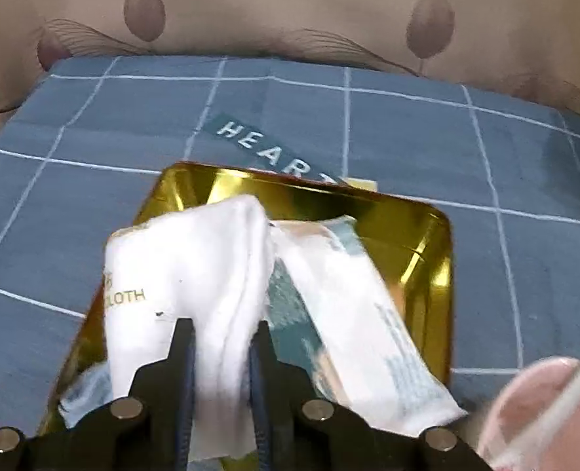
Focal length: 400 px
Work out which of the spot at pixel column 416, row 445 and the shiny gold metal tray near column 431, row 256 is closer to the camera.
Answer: The spot at pixel column 416, row 445.
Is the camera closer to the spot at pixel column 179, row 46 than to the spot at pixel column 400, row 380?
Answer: No.
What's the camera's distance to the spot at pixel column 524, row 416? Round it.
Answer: 0.16 meters.
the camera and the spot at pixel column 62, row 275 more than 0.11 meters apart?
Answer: Yes.
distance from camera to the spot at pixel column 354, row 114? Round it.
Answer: 0.34 meters.
